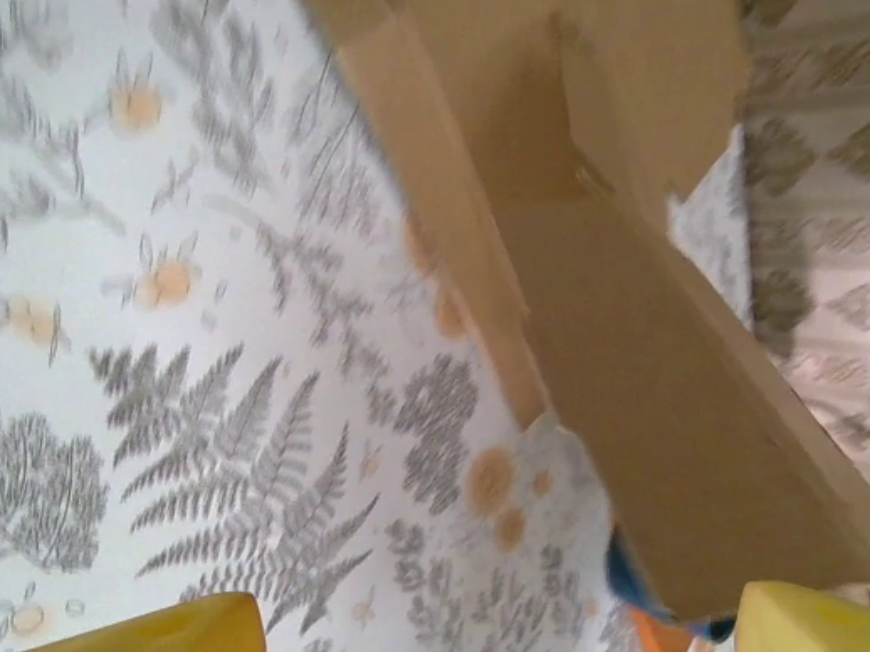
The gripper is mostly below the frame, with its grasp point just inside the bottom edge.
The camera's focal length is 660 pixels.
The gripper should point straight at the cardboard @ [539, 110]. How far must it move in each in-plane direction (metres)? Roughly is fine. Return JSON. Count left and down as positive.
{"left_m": -0.02, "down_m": -0.05}

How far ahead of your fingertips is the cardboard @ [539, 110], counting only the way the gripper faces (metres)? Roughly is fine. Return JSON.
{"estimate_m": 0.31}

